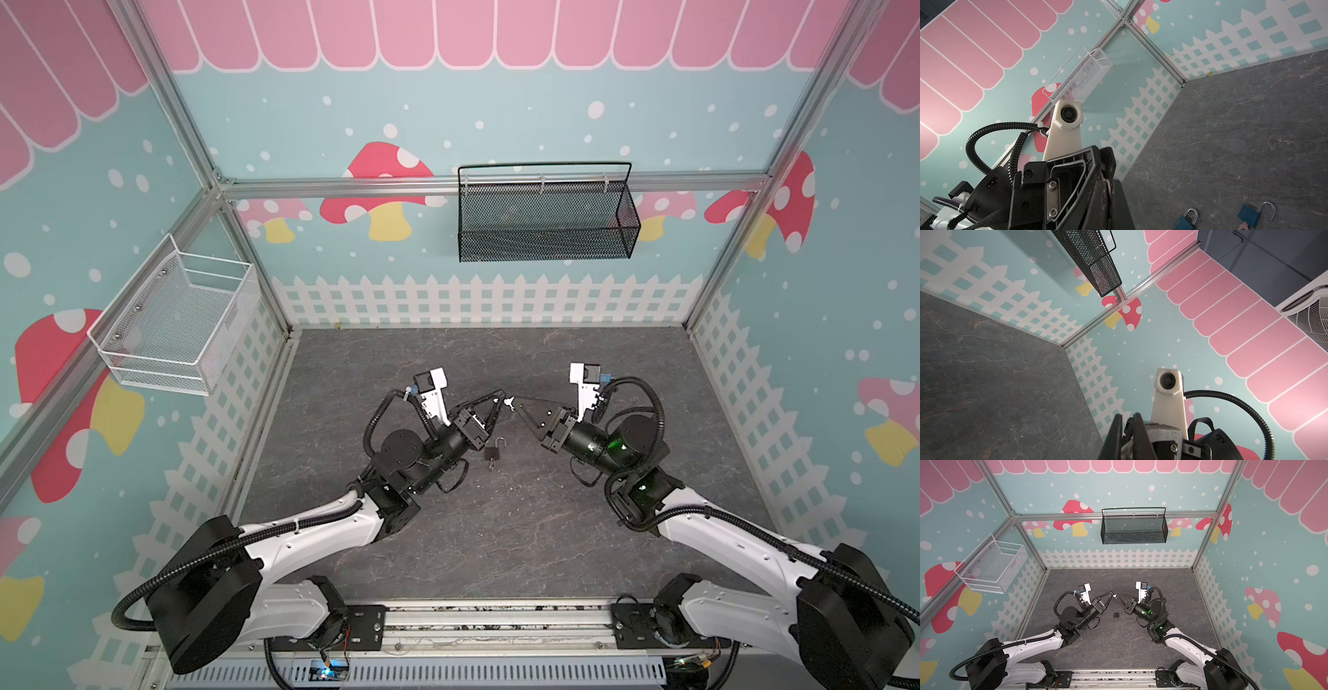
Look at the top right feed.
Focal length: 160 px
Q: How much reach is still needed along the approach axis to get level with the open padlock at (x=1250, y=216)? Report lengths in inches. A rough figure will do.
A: I'd say 4 inches.
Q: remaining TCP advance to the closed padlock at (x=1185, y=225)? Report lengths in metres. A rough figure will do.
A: Approximately 0.14 metres.
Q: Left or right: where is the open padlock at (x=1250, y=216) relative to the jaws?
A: Right, as far as I can tell.
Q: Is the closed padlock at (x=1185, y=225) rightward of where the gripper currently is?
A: yes
